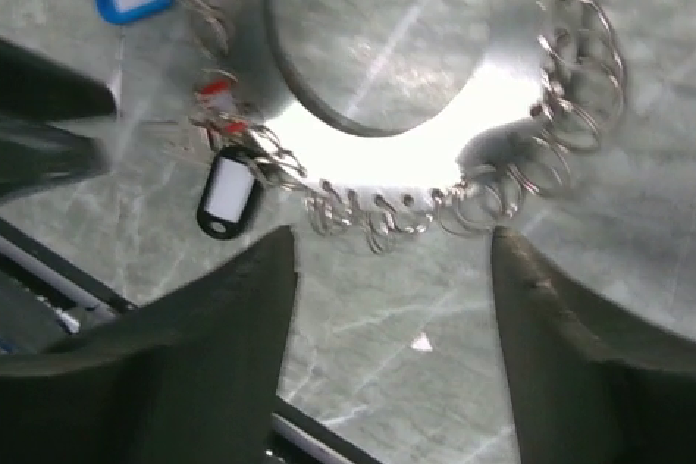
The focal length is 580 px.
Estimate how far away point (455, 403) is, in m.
0.231
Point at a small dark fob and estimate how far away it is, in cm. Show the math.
Pixel: (232, 191)
Edge pixels: (204, 185), (259, 203)
Size in pixels = √((259 - 204)² + (203 - 185)²) = 58 px
Physical size ≈ 2.4 cm
Distance from the camera = focal length · physical size / size in pixels = 580 · 2.4 / 58 = 24.0 cm
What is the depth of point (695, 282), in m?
0.176
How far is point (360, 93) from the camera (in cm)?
20.8
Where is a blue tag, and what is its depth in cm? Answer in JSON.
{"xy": [122, 5], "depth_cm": 24.3}
